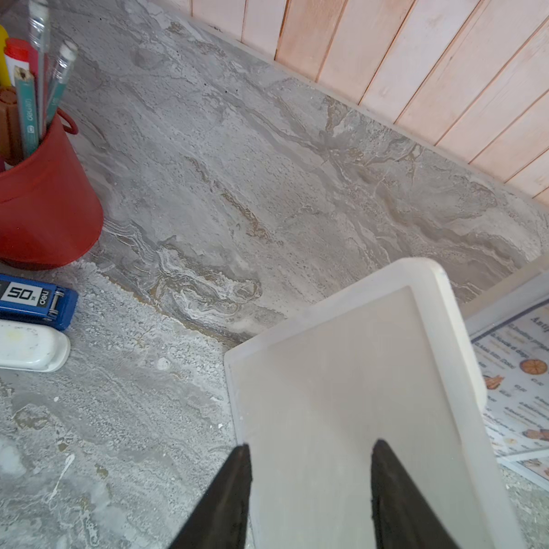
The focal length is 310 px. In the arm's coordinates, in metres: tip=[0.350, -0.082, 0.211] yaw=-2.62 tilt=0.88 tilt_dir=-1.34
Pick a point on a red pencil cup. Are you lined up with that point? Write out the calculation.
Red pencil cup: pixel (27, 212)
Spot straight below the gripper: (240, 425)
Gap right in the picture ≈ -0.150 m
Gap up in the picture ≈ 0.122 m
Picture right, in the arm's axes = (cos(yaw), sin(yaw)) = (cos(-2.62), sin(-2.62)) = (-0.867, -0.498)
Picture up, in the arm's axes = (-sin(yaw), cos(yaw)) = (0.498, -0.867)
Move = gap right × picture right + gap up × picture up = -0.150 × (-0.867, -0.498) + 0.122 × (0.498, -0.867) = (0.191, -0.031) m
New position = tip + move = (0.350, -0.082) + (0.191, -0.031) = (0.541, -0.113) m
Length of the move = √(0.191² + (-0.031)²) = 0.193 m
Lined up (within 0.02 m)? 0.193 ≥ 0.02, so no
